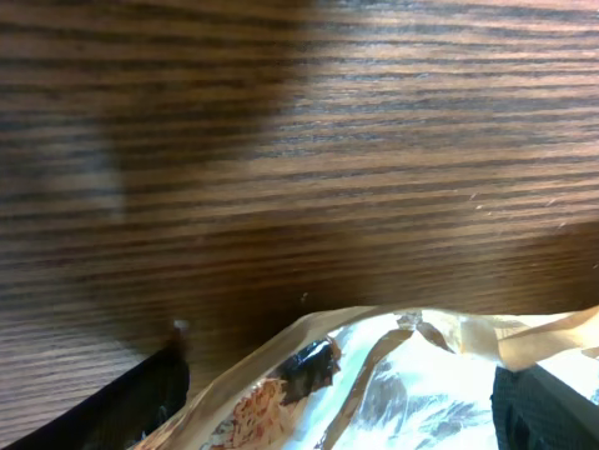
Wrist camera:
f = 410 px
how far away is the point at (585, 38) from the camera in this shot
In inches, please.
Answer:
2.5 inches
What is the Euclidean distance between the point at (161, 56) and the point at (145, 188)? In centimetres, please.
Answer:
2.2 centimetres
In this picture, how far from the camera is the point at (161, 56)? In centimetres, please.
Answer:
5.7 centimetres
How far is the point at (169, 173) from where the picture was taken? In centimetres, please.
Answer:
6.8 centimetres
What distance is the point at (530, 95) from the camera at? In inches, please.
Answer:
2.7 inches
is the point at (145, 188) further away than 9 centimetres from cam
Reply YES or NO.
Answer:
NO
